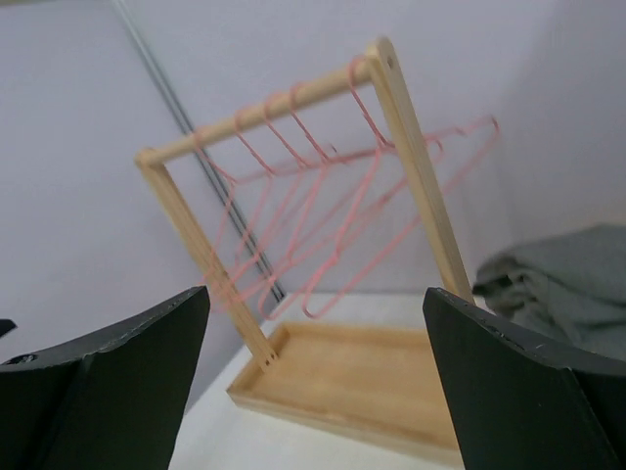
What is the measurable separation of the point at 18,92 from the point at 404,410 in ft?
3.078

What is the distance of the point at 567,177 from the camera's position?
2.168ft

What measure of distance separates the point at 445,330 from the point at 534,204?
0.718 metres

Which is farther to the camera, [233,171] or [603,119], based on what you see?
[233,171]

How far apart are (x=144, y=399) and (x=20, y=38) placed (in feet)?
3.144

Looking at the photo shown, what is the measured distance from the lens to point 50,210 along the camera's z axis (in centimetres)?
78.9

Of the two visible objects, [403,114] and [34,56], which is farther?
[34,56]

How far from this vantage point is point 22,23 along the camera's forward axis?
0.766 m

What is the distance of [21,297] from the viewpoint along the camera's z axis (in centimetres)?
74.2

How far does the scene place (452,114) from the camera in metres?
0.691

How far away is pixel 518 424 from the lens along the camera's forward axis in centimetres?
7.7

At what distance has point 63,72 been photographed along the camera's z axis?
81.7cm

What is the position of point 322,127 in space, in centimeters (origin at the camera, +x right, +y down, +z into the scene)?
(2.7, -22.6, 84.4)

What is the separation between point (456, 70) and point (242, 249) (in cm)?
78.9

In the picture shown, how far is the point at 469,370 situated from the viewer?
0.101 m

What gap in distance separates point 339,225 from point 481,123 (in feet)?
1.424

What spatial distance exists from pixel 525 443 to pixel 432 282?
0.844 metres

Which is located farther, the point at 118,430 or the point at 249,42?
the point at 249,42

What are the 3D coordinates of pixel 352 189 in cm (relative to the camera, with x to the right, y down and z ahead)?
(10.1, -9.6, 90.8)

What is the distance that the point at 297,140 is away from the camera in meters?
0.902

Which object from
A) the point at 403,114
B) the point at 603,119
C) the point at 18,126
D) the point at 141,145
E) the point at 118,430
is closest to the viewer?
the point at 118,430

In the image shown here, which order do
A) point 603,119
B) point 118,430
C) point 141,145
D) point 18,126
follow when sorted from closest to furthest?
1. point 118,430
2. point 603,119
3. point 18,126
4. point 141,145

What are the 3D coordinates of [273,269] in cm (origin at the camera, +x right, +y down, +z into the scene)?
(-12.2, 13.2, 125.2)
